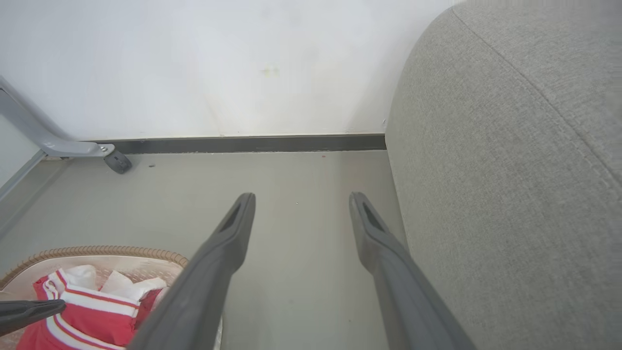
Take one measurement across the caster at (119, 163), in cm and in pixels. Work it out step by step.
Physical span ≈ 5.5 cm
Edges: (110, 154), (126, 170)
Apparent span = √((126 − 110)² + (170 − 154)²) = 23 px
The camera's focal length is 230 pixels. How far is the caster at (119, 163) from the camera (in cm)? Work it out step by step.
Depth = focal length × physical span / apparent span = 230 × 5.5 / 23 = 55.0 cm
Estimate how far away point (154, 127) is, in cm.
56.7
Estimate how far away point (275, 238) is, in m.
0.459
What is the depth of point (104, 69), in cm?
45.2
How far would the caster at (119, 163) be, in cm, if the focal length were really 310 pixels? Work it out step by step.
Depth = focal length × physical span / apparent span = 310 × 5.5 / 23 = 74.1 cm
